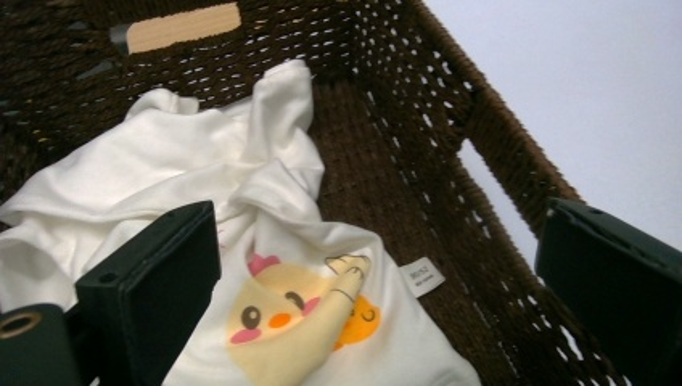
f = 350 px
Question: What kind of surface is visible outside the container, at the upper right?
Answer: A plain, pale surface

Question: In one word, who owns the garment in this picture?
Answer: Unknown

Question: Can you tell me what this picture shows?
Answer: A crumpled white garment with a cartoon chick print lies in a dark brown woven basket, with black gripper fingers in the foreground.

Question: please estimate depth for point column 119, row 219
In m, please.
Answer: 0.202

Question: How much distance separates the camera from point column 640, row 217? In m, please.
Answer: 0.259

